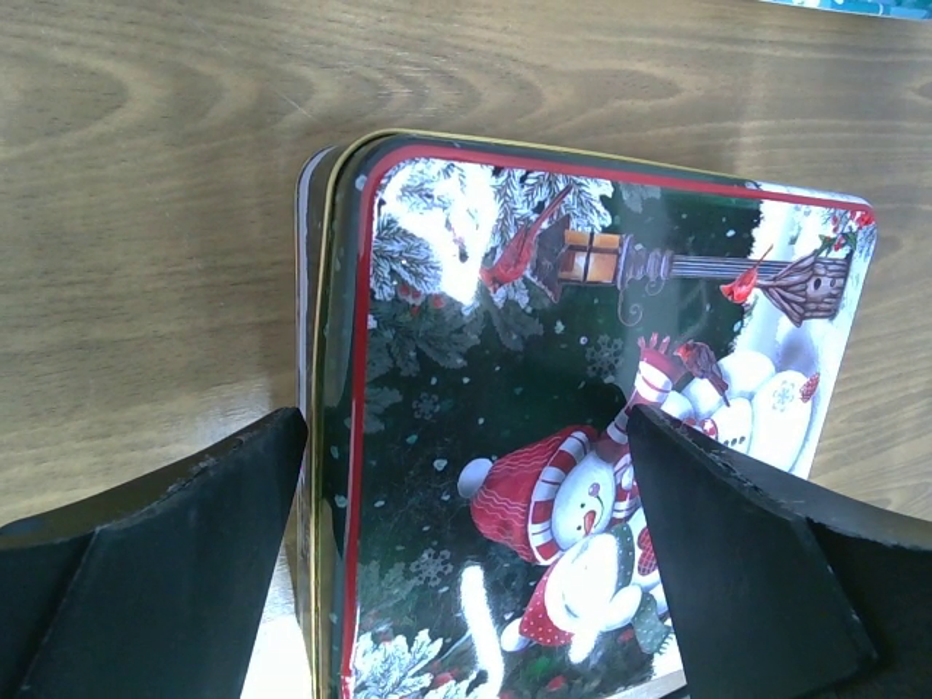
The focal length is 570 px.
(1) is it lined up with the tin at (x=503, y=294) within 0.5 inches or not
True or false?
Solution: False
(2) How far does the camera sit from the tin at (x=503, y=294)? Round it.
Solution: Approx. 5 inches
